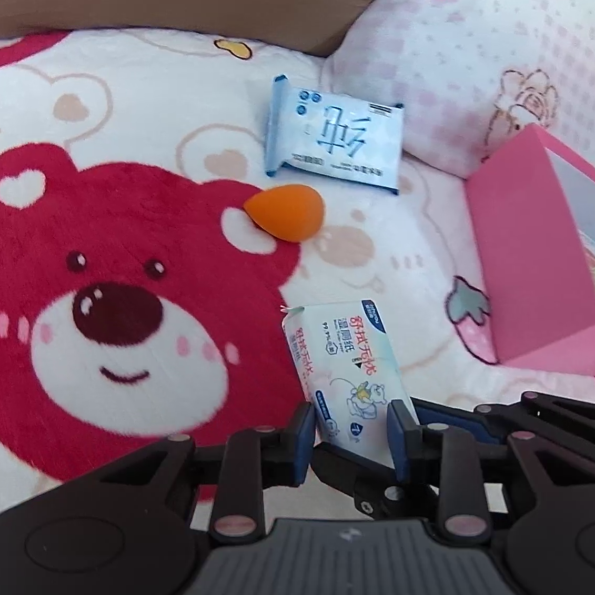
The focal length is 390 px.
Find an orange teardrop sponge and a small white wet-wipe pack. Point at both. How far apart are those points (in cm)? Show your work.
Orange teardrop sponge: at (286, 211), depth ≈ 24.6 cm
Small white wet-wipe pack: at (345, 364), depth ≈ 16.0 cm
Offset across the image ≈ 9.7 cm
Depth offset = 24.6 - 16.0 = 8.6 cm
Straight-line distance = √(offset across the image² + depth offset²) = √(9.7² + 8.6²) = 13.0 cm
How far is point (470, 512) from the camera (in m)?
0.06
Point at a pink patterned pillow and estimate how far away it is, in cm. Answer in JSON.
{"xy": [502, 74], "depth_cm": 32.0}
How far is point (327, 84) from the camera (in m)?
0.33
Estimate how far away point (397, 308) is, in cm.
28.7
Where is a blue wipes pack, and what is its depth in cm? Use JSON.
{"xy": [334, 135], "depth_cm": 28.5}
